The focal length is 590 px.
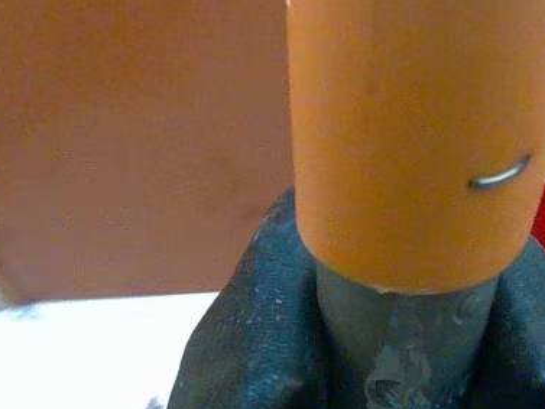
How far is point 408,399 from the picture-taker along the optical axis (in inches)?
2.63

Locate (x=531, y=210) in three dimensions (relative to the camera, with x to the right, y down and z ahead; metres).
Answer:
(0.026, 0.001, 0.057)

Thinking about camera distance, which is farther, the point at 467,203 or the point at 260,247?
the point at 260,247

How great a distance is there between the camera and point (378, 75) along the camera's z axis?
0.054 metres

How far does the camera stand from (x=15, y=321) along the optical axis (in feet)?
3.655

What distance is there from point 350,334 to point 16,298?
4.083 feet

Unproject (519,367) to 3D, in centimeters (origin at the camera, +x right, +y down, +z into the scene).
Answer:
(2.6, 1.7, 5.9)

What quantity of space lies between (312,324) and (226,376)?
11 mm

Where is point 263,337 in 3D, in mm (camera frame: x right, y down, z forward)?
(-1, 14, 62)

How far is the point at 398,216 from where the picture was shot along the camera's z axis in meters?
0.054

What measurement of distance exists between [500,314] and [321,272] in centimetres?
2.1

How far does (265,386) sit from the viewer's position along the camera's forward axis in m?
0.059

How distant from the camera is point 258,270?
70mm

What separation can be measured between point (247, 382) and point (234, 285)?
14 mm

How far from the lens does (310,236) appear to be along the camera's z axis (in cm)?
6.2

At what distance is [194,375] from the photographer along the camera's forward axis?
0.206 feet

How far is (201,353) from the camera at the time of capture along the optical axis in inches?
2.53

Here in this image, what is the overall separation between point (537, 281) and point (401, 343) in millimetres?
18
